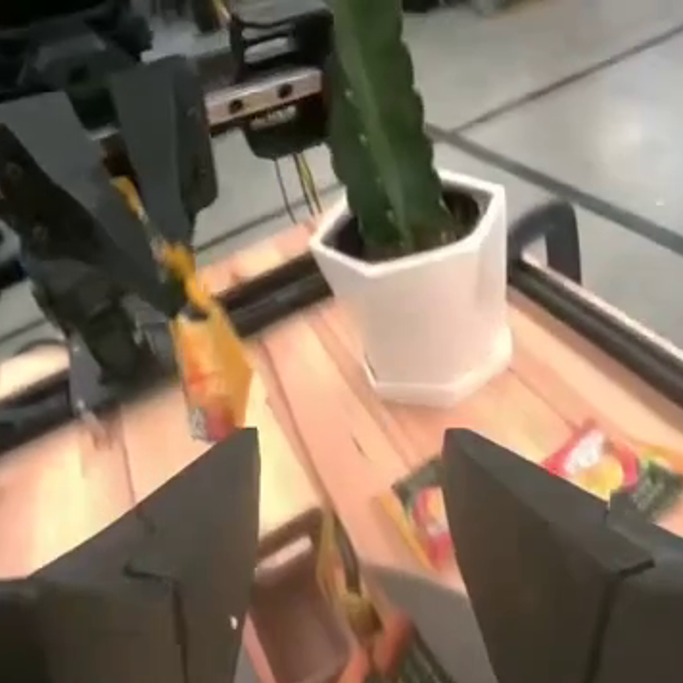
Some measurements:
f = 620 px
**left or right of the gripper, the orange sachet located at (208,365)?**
left

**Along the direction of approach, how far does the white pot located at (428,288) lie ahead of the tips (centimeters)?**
31.3 cm

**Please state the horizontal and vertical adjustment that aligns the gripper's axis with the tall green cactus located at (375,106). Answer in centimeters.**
3.6 cm right and 6.1 cm up

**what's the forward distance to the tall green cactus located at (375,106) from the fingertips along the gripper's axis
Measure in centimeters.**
31.5 cm

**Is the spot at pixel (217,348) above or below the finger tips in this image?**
above

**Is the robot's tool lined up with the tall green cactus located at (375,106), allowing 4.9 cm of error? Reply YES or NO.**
NO

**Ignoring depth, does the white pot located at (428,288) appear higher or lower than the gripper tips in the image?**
higher

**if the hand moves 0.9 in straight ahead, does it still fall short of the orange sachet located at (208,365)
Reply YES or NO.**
YES

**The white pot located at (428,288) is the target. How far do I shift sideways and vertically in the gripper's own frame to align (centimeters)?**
7.7 cm right and 5.4 cm down

